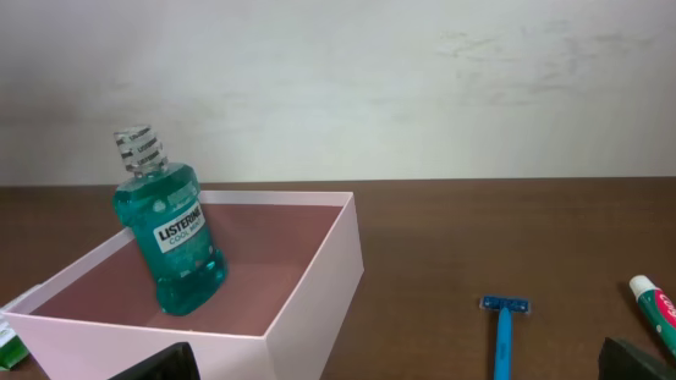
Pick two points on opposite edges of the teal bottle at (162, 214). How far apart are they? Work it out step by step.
Physical size ≈ 17.6 cm
Edge pixels: (133, 128), (195, 308)
Size in pixels = √((195 − 133)² + (308 − 128)²) = 190 px
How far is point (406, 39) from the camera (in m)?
0.533
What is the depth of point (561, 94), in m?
0.535
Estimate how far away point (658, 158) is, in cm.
55.7
